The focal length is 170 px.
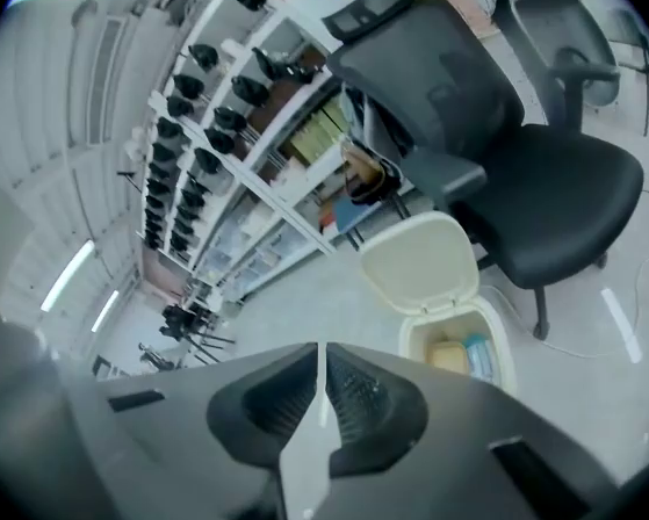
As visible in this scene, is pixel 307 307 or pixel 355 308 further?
pixel 307 307

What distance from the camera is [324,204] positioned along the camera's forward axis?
5.622 feet

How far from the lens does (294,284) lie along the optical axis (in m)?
1.806

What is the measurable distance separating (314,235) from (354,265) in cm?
45.6

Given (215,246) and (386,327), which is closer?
(386,327)

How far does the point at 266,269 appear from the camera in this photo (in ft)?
6.563

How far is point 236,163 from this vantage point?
3.584 feet

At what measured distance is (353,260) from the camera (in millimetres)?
1338

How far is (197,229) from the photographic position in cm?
162.6

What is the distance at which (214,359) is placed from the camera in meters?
1.775

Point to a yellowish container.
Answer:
(447, 359)

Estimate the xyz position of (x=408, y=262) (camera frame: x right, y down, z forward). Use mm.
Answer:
(141, 5, 280)

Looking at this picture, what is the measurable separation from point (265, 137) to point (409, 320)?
124.2 cm

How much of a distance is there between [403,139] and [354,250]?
909mm

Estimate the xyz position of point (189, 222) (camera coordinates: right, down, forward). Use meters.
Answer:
(-1.417, -0.389, 1.536)

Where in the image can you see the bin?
(502, 356)

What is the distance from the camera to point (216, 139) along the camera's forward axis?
0.934 m

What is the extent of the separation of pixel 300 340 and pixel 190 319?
3.635 meters

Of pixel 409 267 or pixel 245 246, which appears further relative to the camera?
pixel 245 246
